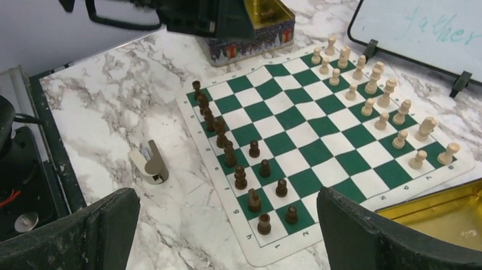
Operator question: is the dark pawn at pixel (253, 152) to the gripper's left in this view?
=> No
Operator question: is the shallow square gold metal tin at pixel (478, 215) to the gripper's left in this view?
=> No
Operator question: is the green-and-white checked board at pixel (280, 106) to the gripper's left in this view?
=> No
How far ahead along the tool axis is the green-and-white checked board at pixel (280, 106) from the TCP in cm? Reply in plain English.
=> Something like 30.0 cm.
